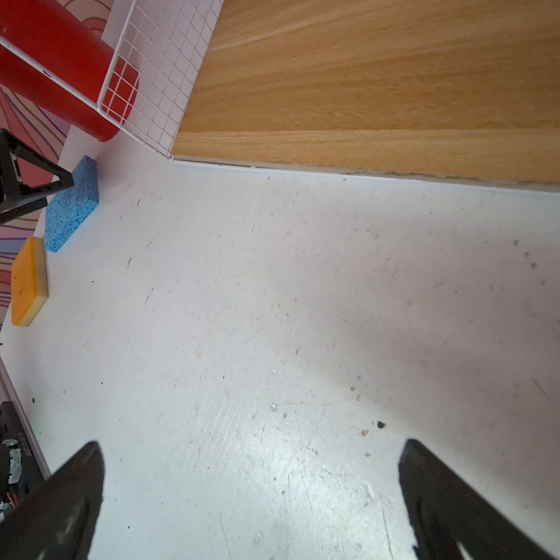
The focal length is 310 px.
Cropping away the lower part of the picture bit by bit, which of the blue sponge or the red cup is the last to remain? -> the red cup
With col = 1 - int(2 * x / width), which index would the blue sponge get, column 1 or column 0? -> column 1
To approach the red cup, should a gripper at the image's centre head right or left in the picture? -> left
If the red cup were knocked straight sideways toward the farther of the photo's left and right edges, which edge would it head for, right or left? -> right
